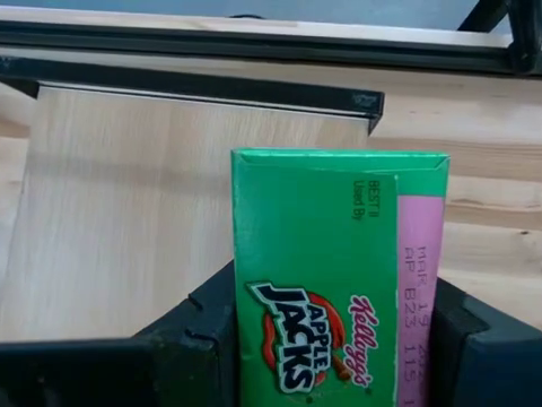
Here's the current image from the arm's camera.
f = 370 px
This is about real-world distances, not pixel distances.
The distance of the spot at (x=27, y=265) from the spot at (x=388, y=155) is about 22.4 cm.
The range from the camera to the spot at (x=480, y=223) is 32.8 cm.
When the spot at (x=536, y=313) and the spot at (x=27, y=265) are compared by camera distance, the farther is the spot at (x=536, y=313).
